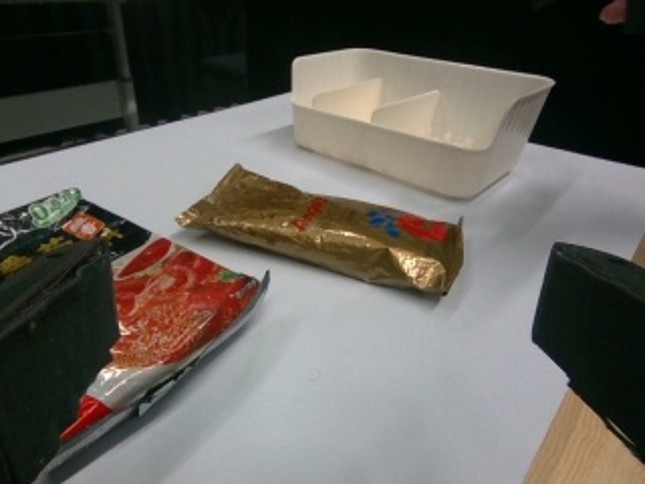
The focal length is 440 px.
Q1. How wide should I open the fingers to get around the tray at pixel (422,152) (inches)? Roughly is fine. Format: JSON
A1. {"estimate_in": 9}

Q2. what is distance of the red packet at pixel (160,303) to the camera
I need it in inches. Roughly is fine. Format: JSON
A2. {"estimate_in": 8}

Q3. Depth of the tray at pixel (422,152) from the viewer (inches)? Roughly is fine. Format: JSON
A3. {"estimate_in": 15}

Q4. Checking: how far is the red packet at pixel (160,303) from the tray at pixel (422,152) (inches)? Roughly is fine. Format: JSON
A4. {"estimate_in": 11}

